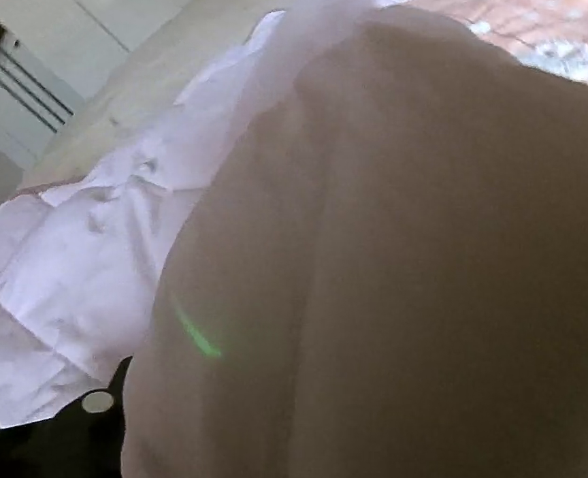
1. Please tell me the depth of pixel (x=30, y=56) as seen from the camera. (Unit: m) No need to be exact. Digits only.
2.2
2. Pixel (x=75, y=127) or pixel (x=152, y=30): which one is nearer the camera?
pixel (x=75, y=127)
3. whats closer to the camera pixel (x=133, y=3) or pixel (x=128, y=70)
pixel (x=128, y=70)
4. From the camera, how far is pixel (x=28, y=65)? (Unit: m) No need to be exact. Digits only.
2.2
5. Please report the distance between the lens and pixel (x=52, y=86). (Unit: m) No need to be exact. Digits only.
2.4
6. How far is pixel (x=30, y=56) located from pixel (x=52, y=86)? (Unit: m) No need to be exact. Digits only.
0.3
7. How much is the distance from pixel (x=133, y=3) to pixel (x=75, y=127)? (Unit: m) No need to be exact. Digits only.
1.3
